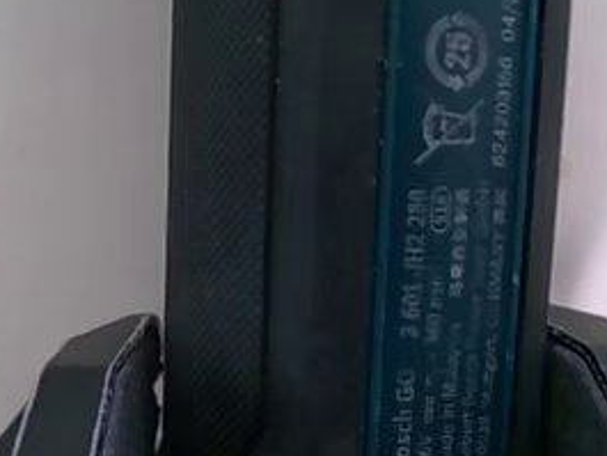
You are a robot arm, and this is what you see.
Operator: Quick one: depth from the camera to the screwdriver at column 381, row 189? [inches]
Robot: roughly 2.8 in
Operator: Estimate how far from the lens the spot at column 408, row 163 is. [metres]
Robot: roughly 0.073 m
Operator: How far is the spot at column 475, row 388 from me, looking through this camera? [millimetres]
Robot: roughly 75 mm
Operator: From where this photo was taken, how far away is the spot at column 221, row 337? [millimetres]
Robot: roughly 78 mm
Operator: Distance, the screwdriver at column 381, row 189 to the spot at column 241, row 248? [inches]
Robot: roughly 0.5 in
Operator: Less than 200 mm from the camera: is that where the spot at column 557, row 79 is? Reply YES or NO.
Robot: YES
